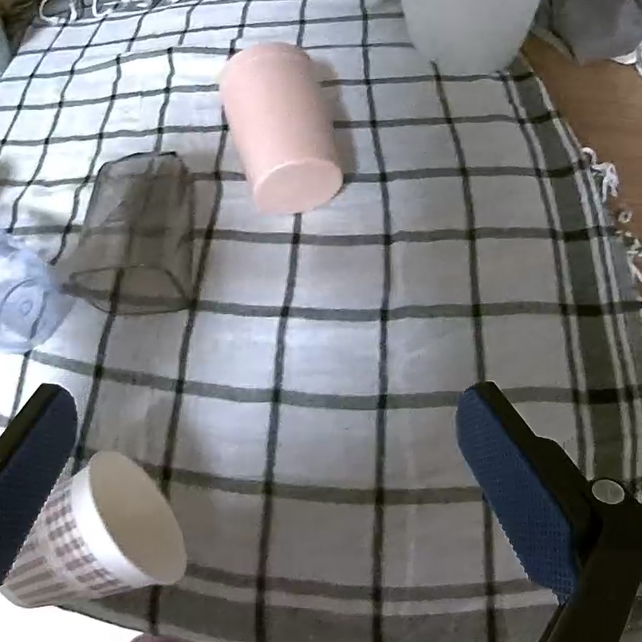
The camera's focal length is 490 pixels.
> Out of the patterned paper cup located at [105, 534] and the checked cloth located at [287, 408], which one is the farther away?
That's the checked cloth.
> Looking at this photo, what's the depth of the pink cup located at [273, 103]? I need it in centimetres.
Around 30.3 centimetres.
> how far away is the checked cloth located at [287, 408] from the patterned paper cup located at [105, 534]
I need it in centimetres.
It comes to 12.2 centimetres.
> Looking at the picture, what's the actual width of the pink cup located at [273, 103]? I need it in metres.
I'd put it at 0.063 metres.
